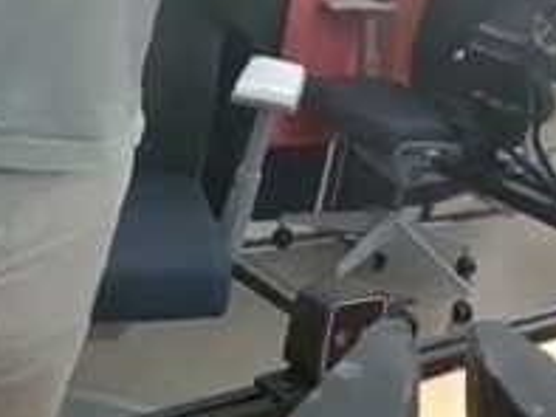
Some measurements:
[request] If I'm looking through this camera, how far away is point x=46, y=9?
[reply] 51.7 cm
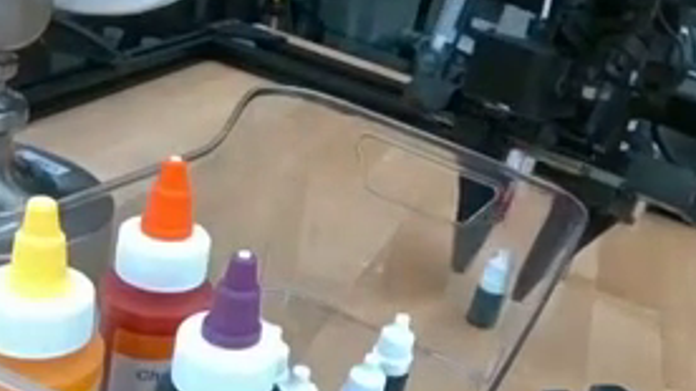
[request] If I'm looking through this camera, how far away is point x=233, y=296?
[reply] 22.5 cm
